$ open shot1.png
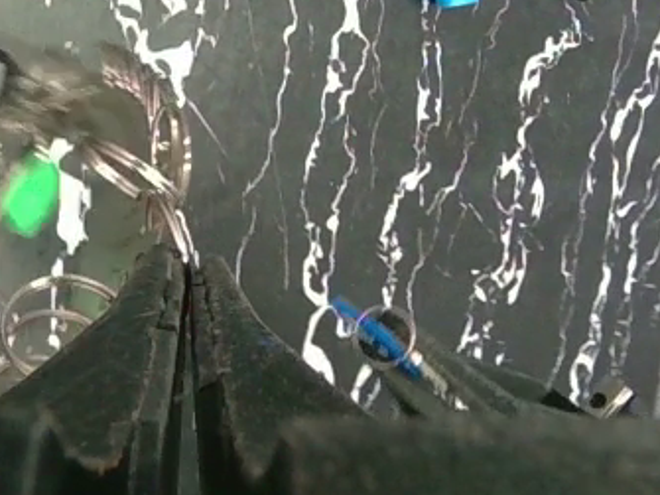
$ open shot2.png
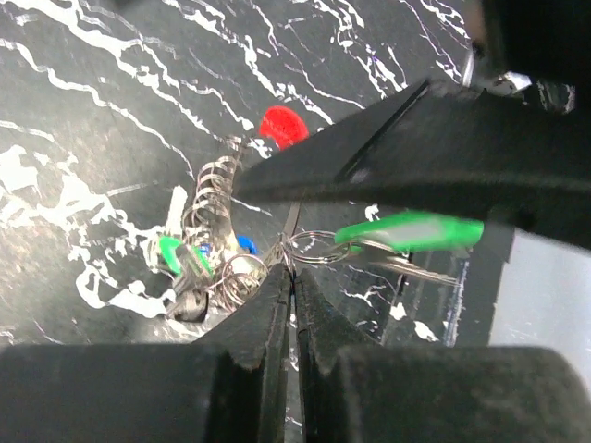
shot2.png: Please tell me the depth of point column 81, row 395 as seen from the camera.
0.031 m
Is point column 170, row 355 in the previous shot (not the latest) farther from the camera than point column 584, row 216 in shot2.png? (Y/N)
Y
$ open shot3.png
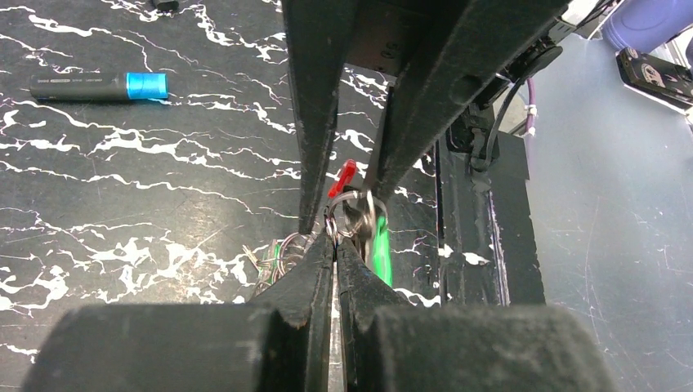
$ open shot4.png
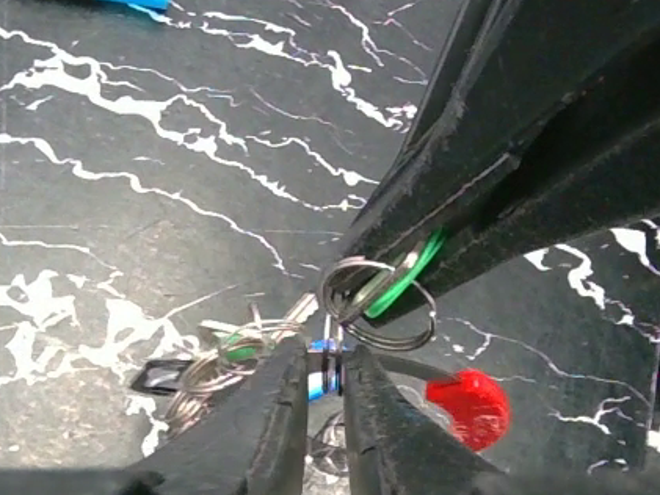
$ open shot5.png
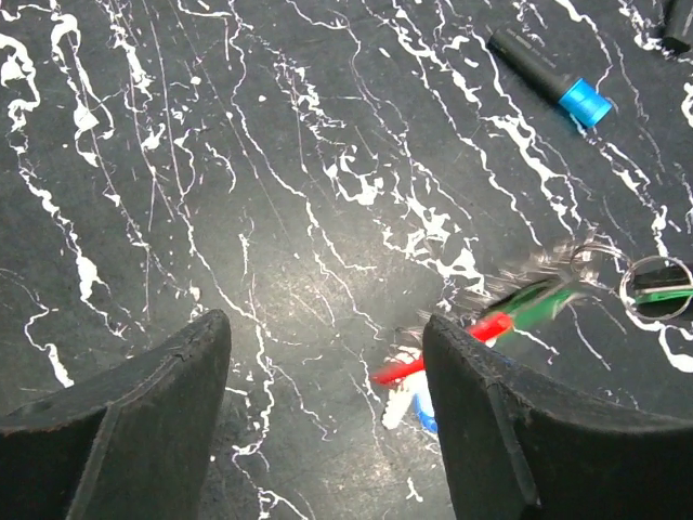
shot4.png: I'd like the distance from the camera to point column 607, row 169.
0.092 m
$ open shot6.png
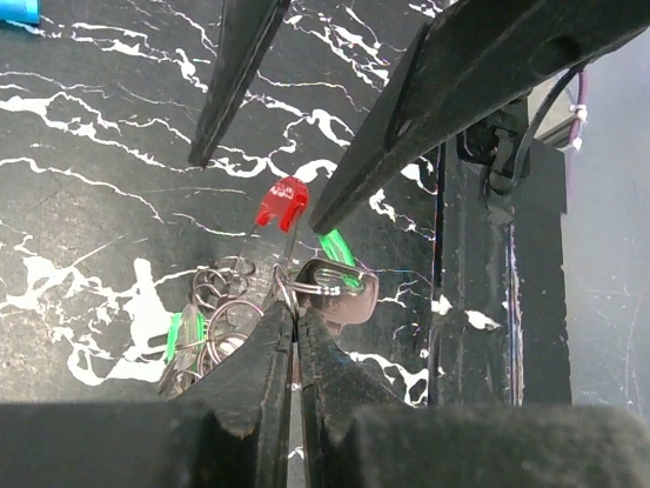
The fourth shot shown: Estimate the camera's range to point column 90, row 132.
0.294 m
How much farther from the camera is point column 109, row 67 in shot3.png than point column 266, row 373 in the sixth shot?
0.242 m
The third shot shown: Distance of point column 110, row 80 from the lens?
0.310 m
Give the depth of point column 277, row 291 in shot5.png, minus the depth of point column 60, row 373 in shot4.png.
0.049 m
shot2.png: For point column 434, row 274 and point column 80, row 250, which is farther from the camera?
point column 434, row 274
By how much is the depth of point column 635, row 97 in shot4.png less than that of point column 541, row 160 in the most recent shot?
0.364 m
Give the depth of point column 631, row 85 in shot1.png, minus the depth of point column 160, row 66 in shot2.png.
0.314 m
